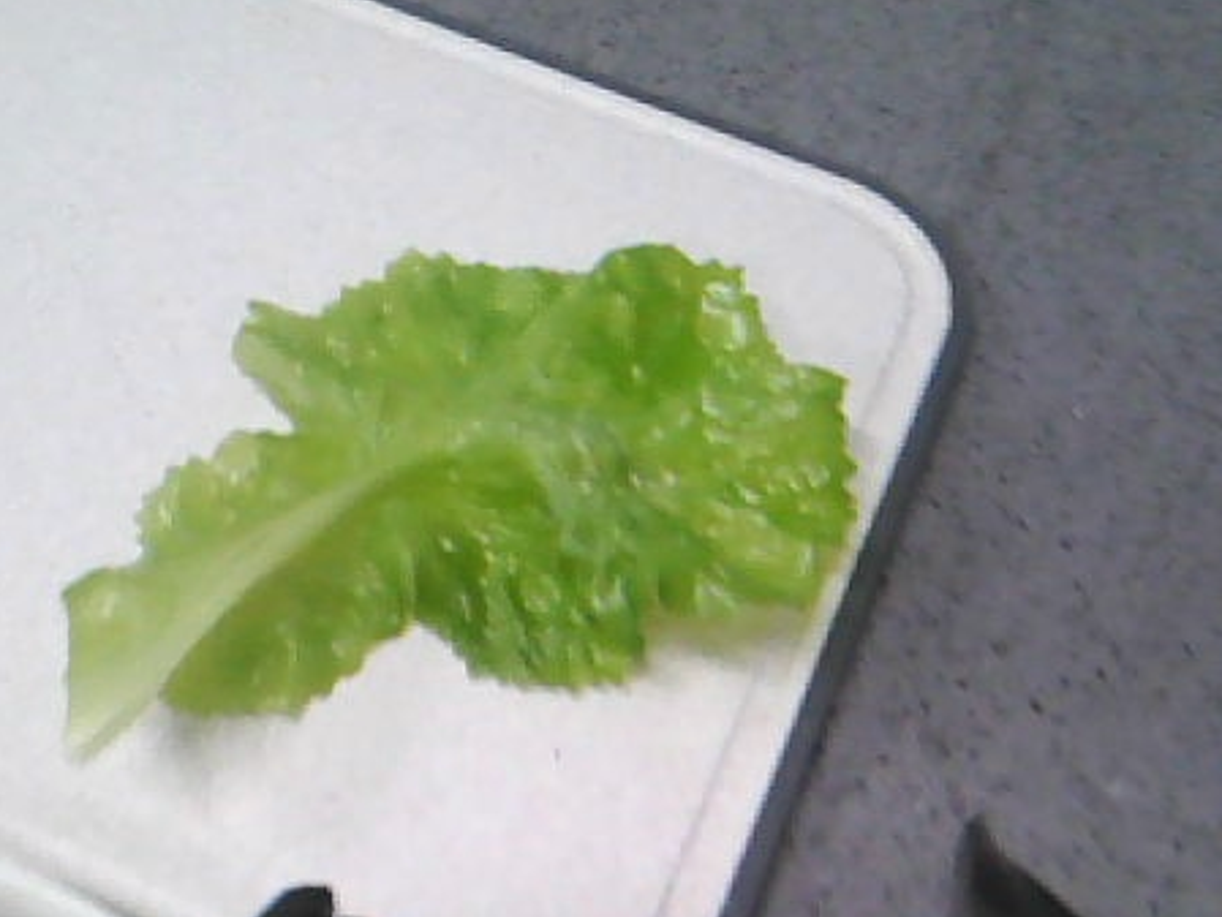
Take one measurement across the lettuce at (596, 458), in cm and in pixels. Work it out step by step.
Physical span ≈ 14.2 cm
Edges: (139, 517), (847, 427)
Span in pixels = √((847 - 139)² + (517 - 427)²) = 714 px
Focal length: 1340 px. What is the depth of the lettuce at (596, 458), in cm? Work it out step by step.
Depth = focal length · physical span / span in pixels = 1340 · 14.2 / 714 = 26.6 cm
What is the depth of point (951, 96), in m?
0.383
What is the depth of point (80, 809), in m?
0.241
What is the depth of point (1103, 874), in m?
0.265
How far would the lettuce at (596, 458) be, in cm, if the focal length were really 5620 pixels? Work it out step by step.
Depth = focal length · physical span / span in pixels = 5620 · 14.2 / 714 = 111.8 cm
